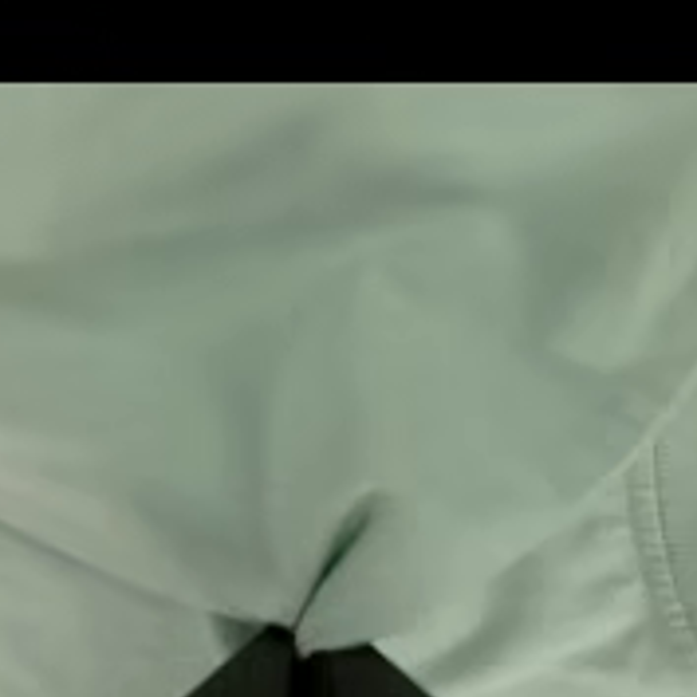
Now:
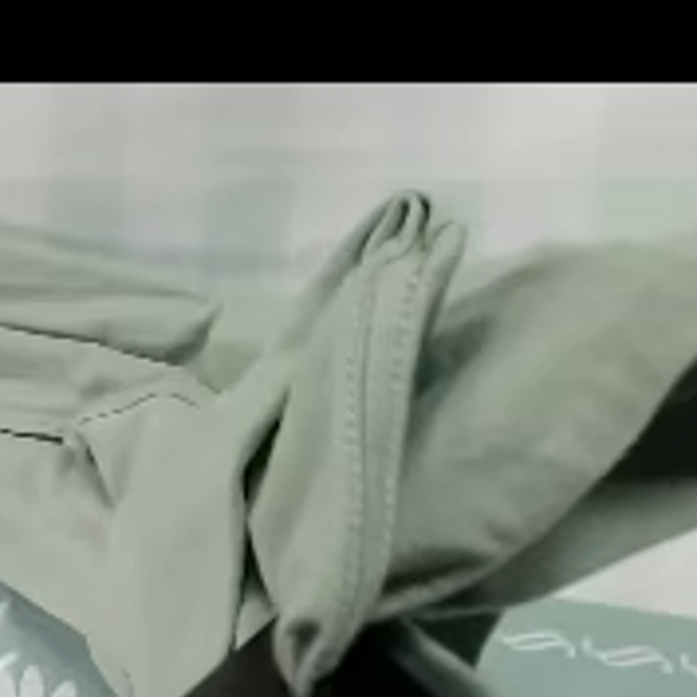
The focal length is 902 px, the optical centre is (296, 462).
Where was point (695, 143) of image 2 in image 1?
out of view
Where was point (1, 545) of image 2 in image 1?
out of view
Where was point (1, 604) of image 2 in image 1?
out of view
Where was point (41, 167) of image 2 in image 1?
out of view
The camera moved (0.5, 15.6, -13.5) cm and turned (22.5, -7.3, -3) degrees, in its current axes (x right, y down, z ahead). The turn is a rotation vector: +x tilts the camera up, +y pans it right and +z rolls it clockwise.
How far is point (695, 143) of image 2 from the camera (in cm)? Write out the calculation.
Match in image 1: out of view, so can't triangulate
Estimated depth: about 32.3 cm
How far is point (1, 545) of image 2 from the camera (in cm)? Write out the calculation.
Match in image 1: out of view, so can't triangulate
Estimated depth: about 41.0 cm
